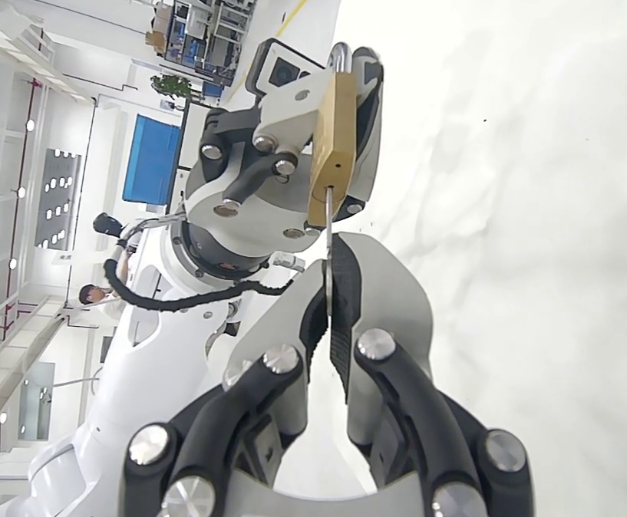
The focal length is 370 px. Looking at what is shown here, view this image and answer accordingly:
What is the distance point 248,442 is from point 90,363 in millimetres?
6964

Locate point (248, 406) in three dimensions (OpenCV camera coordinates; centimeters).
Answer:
(-1.5, 3.4, 8.4)

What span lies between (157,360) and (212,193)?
0.190 metres

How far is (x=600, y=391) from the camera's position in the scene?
0.185 m

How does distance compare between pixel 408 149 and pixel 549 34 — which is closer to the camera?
pixel 549 34

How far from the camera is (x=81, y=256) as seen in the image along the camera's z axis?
602.7cm

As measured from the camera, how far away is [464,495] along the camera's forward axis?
0.064 m

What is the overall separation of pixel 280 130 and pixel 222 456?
0.141m

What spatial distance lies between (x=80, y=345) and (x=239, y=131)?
6.988 m

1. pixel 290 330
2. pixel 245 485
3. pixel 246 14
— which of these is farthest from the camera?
pixel 246 14

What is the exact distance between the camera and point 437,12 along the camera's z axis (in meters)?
0.376

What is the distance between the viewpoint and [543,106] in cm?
24.9

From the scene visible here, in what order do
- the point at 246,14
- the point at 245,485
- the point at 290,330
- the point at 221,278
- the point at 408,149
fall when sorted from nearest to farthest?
the point at 245,485
the point at 290,330
the point at 221,278
the point at 408,149
the point at 246,14

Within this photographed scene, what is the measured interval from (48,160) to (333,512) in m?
7.588

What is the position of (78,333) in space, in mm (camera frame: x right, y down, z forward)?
(-3897, 1231, 5916)

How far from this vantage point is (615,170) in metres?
0.201

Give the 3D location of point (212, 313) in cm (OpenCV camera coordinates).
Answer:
(-8.6, 4.6, 31.8)

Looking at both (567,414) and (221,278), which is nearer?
(567,414)

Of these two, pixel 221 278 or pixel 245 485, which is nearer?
pixel 245 485

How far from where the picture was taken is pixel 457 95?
330mm

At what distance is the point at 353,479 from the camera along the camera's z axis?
1.263ft

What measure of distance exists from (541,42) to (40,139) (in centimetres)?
766.4

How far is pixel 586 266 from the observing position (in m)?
0.206
